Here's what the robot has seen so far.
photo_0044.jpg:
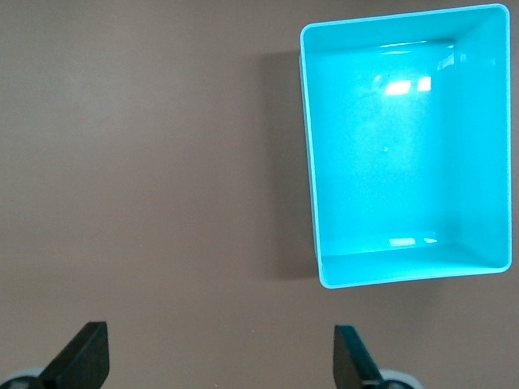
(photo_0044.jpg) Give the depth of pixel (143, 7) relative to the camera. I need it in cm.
53.8 cm
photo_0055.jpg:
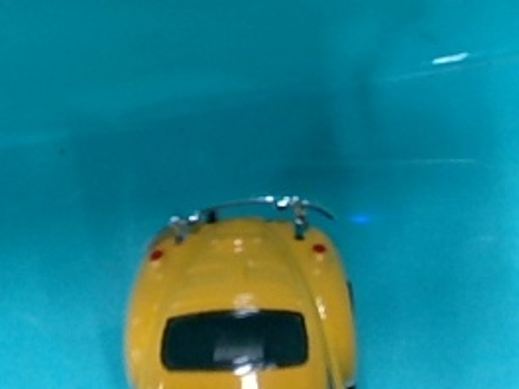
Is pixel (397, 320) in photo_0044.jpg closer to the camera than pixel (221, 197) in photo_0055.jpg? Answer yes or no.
no
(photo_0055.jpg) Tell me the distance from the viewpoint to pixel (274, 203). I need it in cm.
17.4 cm
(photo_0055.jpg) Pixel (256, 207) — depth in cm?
18.1 cm
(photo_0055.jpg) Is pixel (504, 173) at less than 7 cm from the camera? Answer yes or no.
no
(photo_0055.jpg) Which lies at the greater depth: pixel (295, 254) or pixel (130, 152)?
pixel (130, 152)
